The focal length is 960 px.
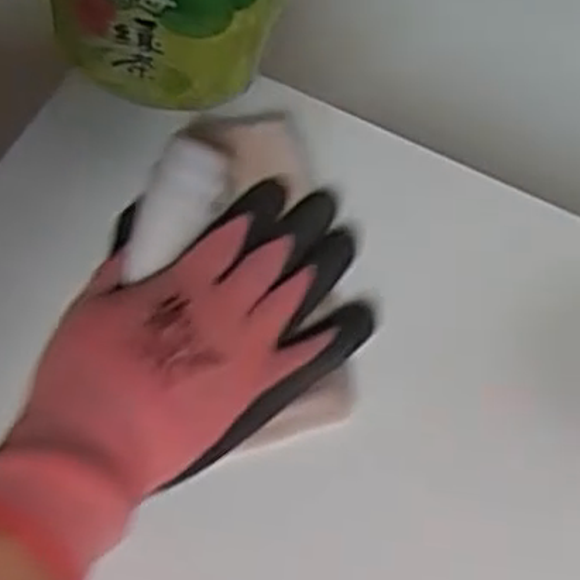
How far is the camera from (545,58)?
4.134 ft

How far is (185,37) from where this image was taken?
0.371 m

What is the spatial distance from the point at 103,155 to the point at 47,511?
0.617 ft

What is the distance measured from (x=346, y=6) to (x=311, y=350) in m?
0.959

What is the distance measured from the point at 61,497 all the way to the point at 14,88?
0.791 metres

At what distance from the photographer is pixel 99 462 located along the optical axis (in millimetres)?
373

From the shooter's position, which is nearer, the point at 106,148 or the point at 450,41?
the point at 106,148

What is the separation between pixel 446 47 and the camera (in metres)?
1.292

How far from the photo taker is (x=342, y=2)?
4.182 ft

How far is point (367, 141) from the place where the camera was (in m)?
0.480

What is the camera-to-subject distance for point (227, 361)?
412mm

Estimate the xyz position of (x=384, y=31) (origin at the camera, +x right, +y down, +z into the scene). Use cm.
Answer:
(13.2, -35.8, 130.6)

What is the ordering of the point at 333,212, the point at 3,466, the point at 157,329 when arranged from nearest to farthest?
the point at 3,466 → the point at 157,329 → the point at 333,212

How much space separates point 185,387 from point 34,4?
0.740 metres

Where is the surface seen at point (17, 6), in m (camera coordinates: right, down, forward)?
(-0.296, -0.307, 1.018)

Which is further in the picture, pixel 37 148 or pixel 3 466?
pixel 37 148

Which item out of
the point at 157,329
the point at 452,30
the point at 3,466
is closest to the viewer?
the point at 3,466

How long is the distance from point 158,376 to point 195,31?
0.138 meters

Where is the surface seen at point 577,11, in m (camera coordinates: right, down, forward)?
(0.367, -0.353, 1.189)

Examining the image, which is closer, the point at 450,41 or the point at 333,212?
the point at 333,212

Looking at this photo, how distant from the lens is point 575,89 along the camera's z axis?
1274mm

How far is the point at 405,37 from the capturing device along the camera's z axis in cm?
129.3

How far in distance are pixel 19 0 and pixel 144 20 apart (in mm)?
720
